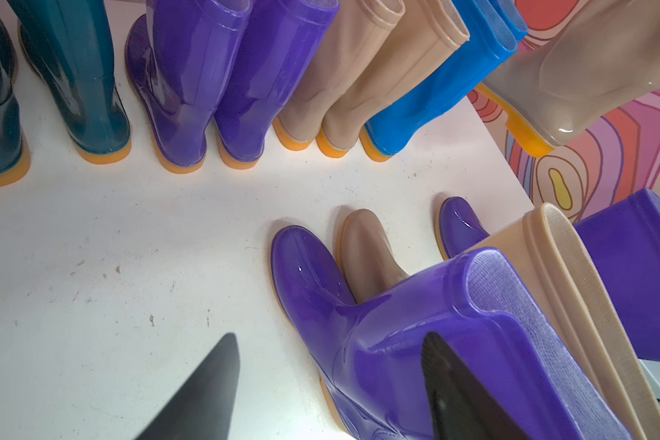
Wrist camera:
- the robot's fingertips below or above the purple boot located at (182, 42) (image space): below
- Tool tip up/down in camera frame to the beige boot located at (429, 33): up
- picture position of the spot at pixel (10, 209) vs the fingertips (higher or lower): higher
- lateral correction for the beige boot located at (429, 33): 11.0 centimeters right
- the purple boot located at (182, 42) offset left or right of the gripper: 11.0 centimeters left
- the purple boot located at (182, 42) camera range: 22.5 centimeters
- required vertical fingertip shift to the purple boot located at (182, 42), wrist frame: 7.1 centimeters up
